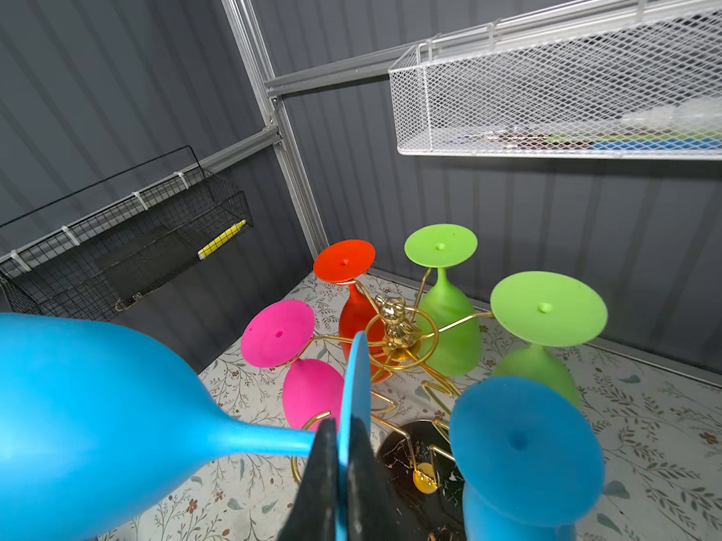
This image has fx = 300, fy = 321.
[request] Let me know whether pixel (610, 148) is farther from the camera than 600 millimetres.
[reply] no
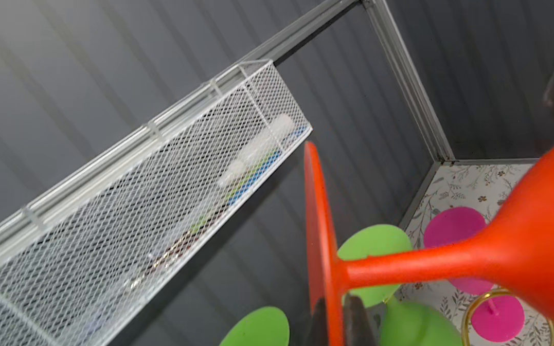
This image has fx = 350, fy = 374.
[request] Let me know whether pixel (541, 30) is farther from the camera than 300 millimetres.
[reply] yes
